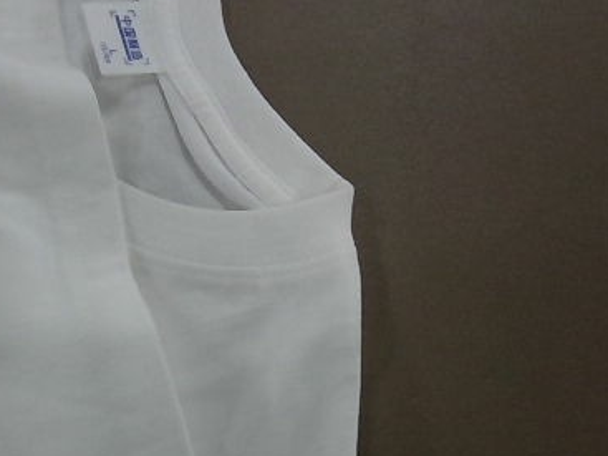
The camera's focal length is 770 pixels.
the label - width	0.8 in
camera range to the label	11.3 in
